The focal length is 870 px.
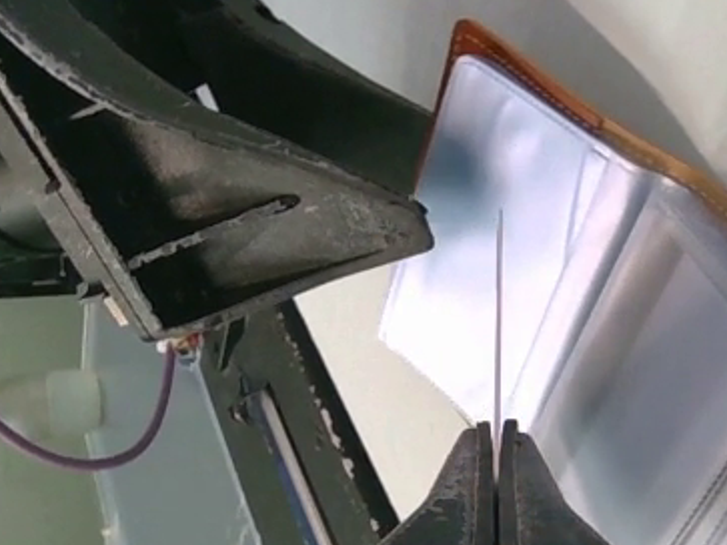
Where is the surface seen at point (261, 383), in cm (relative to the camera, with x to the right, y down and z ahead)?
(-5.2, 5.8, 46.1)

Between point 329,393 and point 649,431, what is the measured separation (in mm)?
224

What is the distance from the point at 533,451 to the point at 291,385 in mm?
306

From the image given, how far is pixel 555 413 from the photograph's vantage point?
0.702ft

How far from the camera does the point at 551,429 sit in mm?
215

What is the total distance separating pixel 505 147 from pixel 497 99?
12 millimetres

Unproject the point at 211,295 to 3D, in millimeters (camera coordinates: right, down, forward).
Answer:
(-40, 7, 246)

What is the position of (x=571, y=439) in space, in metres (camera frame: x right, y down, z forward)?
(0.051, 0.041, 0.204)

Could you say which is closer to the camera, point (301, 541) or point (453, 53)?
point (453, 53)

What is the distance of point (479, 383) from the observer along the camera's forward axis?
24.0 cm

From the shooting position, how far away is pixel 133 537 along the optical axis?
0.803 meters

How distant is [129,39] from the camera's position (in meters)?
0.262

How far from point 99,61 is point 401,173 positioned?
0.088 metres

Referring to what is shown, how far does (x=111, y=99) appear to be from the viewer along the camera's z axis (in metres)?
0.213

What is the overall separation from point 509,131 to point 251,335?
11.26 inches

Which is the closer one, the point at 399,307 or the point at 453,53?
the point at 453,53

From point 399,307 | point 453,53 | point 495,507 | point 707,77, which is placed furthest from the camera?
point 399,307

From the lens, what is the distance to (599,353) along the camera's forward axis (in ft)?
0.643

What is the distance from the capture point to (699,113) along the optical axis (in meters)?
0.186

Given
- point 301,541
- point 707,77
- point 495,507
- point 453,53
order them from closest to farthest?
point 495,507
point 707,77
point 453,53
point 301,541

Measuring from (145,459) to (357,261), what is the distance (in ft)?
1.829

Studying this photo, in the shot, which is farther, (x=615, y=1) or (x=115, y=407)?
(x=115, y=407)

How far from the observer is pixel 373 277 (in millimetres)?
340
